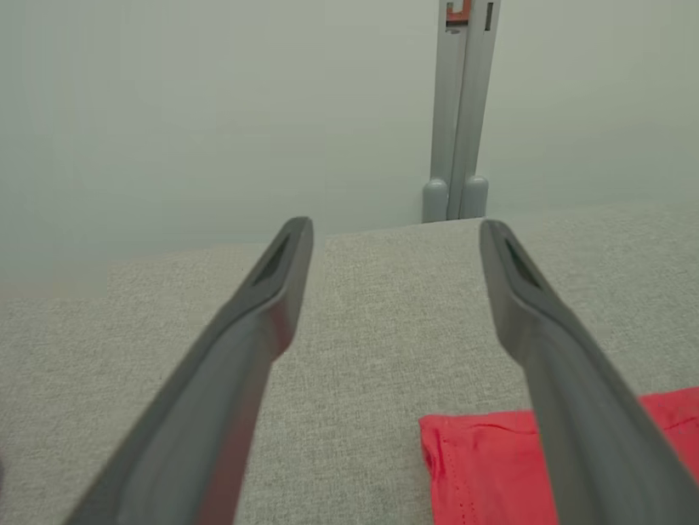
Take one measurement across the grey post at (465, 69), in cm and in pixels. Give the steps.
Physical size ≈ 7.8 cm
Edge pixels: (435, 67), (490, 71)
Size in the image = √((490 - 435)² + (71 - 67)²) = 55 px
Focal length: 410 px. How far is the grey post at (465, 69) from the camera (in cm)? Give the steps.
Distance = focal length × physical size / size in the image = 410 × 7.8 / 55 = 58.1 cm
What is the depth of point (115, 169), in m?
0.585
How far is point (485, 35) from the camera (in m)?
0.549
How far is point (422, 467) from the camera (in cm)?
20.5
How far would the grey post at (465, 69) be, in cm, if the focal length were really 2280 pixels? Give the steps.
Distance = focal length × physical size / size in the image = 2280 × 7.8 / 55 = 323.3 cm
